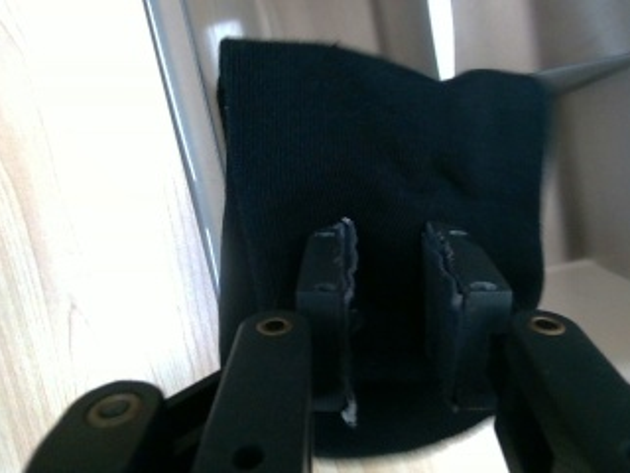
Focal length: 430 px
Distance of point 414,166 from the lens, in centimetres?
The depth is 11.6 cm.
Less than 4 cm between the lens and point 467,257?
Nope.
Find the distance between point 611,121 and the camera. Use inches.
It's roughly 6.1 in from the lens.
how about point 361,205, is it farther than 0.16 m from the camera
Nope.
